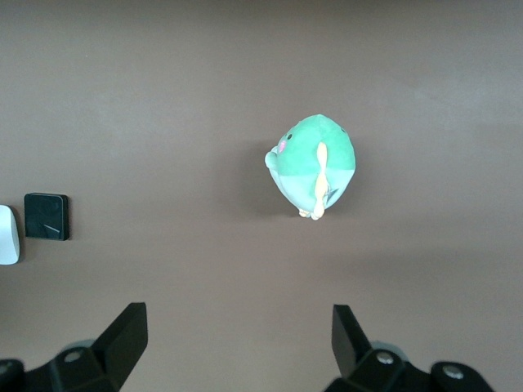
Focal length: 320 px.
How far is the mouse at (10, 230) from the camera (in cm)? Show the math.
Real size ≈ 10.7 cm
Edge pixels: (10, 207), (10, 264)
Size in the image = 264 − 207 = 57 px
Distance from the camera = focal length × real size ÷ size in the image = 320 × 10.7 ÷ 57 = 60.1 cm
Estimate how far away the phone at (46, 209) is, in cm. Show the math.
Real size ≈ 8.4 cm
Edge pixels: (46, 193), (46, 238)
Size in the image = 238 − 193 = 45 px
Distance from the camera = focal length × real size ÷ size in the image = 320 × 8.4 ÷ 45 = 59.7 cm
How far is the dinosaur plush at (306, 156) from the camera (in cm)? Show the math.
Real size ≈ 11.0 cm
Edge pixels: (284, 135), (343, 193)
Size in the image = √((343 − 284)² + (193 − 135)²) = 83 px
Distance from the camera = focal length × real size ÷ size in the image = 320 × 11.0 ÷ 83 = 42.4 cm
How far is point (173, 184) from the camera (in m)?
0.573
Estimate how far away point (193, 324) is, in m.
0.607
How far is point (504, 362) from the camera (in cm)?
60.3
